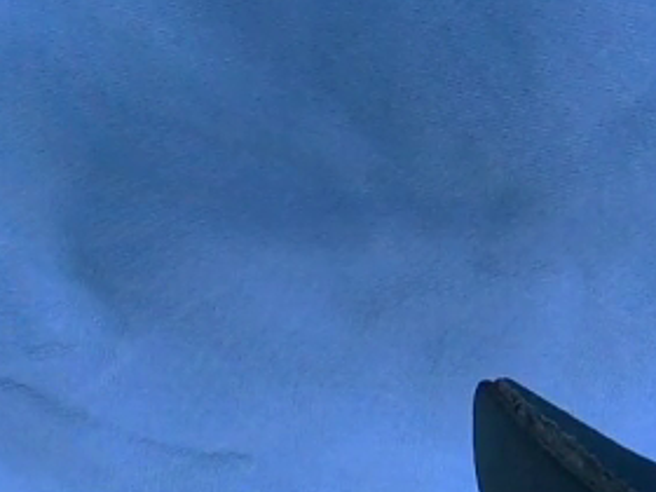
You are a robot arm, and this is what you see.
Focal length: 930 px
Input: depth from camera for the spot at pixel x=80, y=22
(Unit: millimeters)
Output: 148 millimeters
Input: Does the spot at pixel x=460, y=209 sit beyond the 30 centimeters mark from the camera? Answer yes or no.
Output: No
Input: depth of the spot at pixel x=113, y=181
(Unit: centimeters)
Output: 16.3 centimeters
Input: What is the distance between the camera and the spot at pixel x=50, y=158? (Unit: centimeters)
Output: 16.1 centimeters
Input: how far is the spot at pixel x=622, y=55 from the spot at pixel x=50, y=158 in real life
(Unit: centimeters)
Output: 9.7 centimeters
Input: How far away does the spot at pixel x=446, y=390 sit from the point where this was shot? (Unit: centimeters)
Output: 19.0 centimeters
